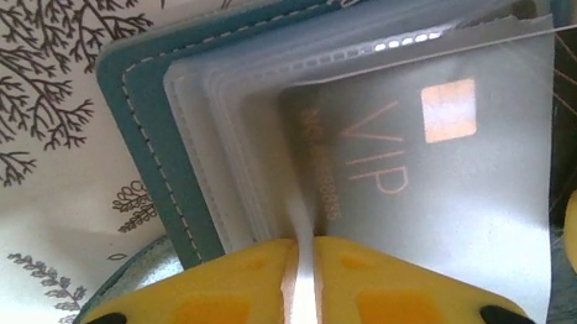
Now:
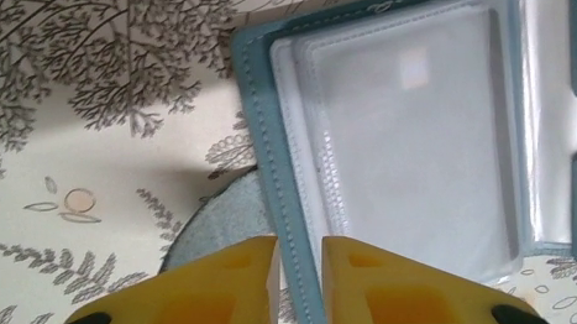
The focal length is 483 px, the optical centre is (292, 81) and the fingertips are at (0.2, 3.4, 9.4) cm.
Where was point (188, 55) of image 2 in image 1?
[65, 60]
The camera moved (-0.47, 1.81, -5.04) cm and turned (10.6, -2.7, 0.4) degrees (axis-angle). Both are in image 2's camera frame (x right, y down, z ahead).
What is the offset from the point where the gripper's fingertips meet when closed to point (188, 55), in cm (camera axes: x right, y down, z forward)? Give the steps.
Match in image 1: (65, 60)
Lens distortion: small
Corrected for the turn = (65, 60) rotated by (-10.6, 2.7, -0.4) degrees = (90, 151)
Parallax in x = 90 - 188 = -98 px
Pixels from centre = 90 - 292 = -202 px
Depth = (focal length * move right - pixels from centre * move ahead) / parallax = (483 * (-0.47) - (-202) * (-5.04)) / (-98) = (-227.01 - 1018.08) / (-98) = -1245.09 / (-98) = 12.7 cm
Right of the camera = (x - centre x) * depth / focal length = (188 - 292) * 12.7 / 483 = -2.7 cm
Down from the camera = (y - centre y) * depth / focal length = (55 - 81) * 12.7 / 483 = -0.7 cm
Offset = (right, down, depth) - fingertips = (-2.7, -0.7, 12.7) - (0.2, 3.4, 9.4) = (-2.9, -4.1, 3.3) cm
Between the fingers? no
